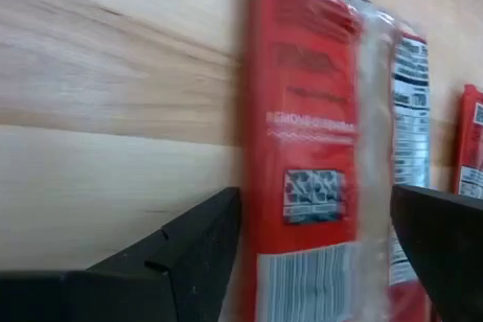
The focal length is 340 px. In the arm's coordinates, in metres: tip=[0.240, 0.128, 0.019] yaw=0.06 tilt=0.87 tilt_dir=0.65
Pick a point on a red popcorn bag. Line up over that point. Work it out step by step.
Red popcorn bag: at (325, 192)
Spot straight below the gripper: (309, 203)
Offset right in the picture ≈ 0.007 m
Offset up in the picture ≈ 0.003 m
Picture right, in the arm's axes = (cos(yaw), sin(yaw)) = (cos(0.06), sin(0.06)) = (0.998, 0.060)
Picture up, in the arm's axes = (-sin(yaw), cos(yaw)) = (-0.060, 0.998)
Move = offset right × picture right + offset up × picture up = 0.007 × (0.998, 0.060) + 0.003 × (-0.060, 0.998) = (0.007, 0.003) m
New position = tip + move = (0.240, 0.128) + (0.007, 0.003) = (0.247, 0.131) m
Distance to move = √(0.007² + 0.003²) = 0.008 m
Lined up already (within 0.02 m)? 0.008 < 0.02, so yes
